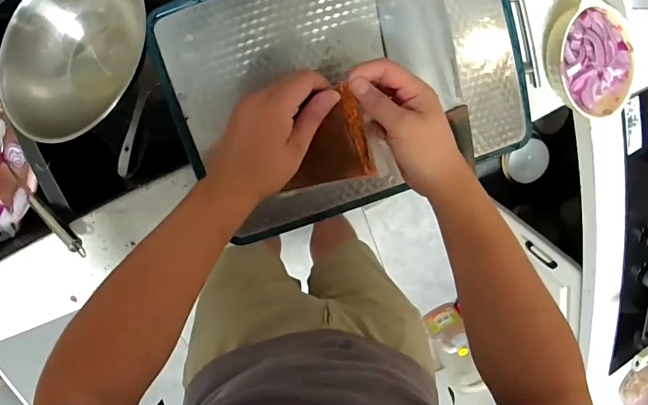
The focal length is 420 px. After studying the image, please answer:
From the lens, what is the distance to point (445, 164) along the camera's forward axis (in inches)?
13.27

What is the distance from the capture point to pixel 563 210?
121.5 cm

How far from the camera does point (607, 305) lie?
28.13 inches

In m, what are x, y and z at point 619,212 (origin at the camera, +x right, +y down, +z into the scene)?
(0.540, 0.020, 0.625)

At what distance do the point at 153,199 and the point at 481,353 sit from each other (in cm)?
39.9

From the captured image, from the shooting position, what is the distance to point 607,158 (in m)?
0.578

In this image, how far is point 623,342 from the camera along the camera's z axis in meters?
1.025

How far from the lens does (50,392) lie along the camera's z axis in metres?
0.233

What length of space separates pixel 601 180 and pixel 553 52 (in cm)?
25.8

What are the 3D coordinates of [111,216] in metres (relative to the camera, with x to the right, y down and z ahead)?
(-0.269, 0.018, 0.483)

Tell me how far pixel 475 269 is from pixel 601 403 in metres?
0.982

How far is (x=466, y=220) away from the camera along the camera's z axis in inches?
13.41

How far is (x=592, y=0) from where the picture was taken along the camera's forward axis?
1.385 ft

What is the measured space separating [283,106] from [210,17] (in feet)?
0.513

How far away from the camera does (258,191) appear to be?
353 millimetres

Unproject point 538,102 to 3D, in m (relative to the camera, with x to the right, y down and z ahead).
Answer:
(0.302, -0.139, 0.522)
